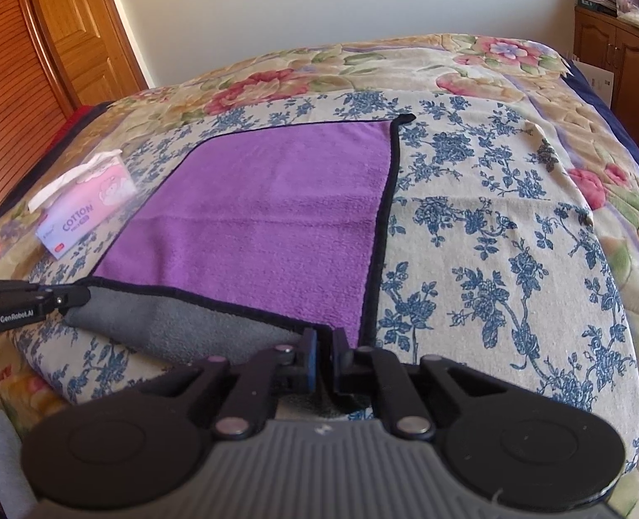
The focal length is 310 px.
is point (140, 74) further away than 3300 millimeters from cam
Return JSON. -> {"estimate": false}
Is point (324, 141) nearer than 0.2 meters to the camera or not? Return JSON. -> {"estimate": false}
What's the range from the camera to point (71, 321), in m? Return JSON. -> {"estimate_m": 0.219}
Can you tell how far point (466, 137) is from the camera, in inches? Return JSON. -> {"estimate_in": 11.9}
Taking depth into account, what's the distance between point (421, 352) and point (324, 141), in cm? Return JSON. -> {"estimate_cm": 26.0}
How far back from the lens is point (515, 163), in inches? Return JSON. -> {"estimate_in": 10.3}
